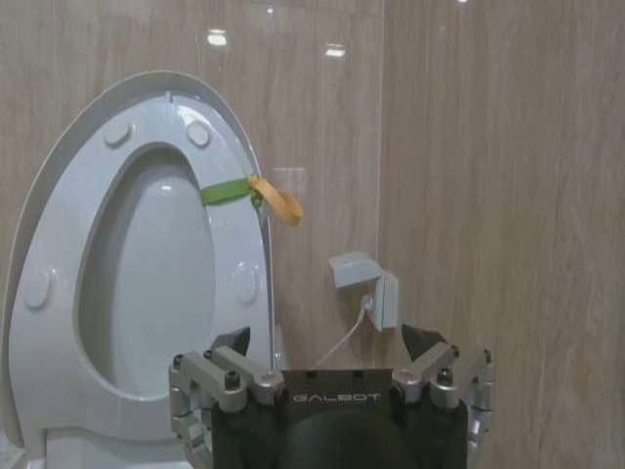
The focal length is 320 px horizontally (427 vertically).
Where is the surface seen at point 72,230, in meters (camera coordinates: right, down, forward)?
(-0.372, -0.012, 0.476)

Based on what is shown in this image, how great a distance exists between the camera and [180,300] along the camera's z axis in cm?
53.0

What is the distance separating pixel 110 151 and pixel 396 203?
587 millimetres

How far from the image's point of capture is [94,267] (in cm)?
49.6

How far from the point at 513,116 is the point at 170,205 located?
52.5 cm

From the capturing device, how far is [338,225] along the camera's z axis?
2.684 feet

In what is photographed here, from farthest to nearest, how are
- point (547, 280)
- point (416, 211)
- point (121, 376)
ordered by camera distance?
1. point (416, 211)
2. point (121, 376)
3. point (547, 280)

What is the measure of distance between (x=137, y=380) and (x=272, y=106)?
1.803ft

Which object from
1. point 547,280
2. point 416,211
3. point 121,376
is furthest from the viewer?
point 416,211

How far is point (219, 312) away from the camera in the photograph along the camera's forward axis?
45.3cm

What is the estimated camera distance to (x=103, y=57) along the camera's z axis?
2.487 ft

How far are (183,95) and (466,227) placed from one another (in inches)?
20.27

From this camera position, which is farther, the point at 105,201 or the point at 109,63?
the point at 109,63

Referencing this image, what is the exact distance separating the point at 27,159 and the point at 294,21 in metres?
0.688

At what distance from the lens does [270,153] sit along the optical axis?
0.804 meters

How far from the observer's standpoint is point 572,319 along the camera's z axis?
311mm

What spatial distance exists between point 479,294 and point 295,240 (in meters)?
0.465

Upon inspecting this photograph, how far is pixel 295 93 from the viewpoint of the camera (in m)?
0.810

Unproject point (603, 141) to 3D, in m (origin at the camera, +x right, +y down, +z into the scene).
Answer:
(0.261, -0.068, 0.286)

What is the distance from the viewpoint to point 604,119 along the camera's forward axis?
28.5 cm

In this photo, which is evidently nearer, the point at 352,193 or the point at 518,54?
the point at 518,54

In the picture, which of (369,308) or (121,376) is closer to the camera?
(121,376)

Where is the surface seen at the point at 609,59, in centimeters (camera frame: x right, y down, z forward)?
(26.3, -12.2, 28.2)
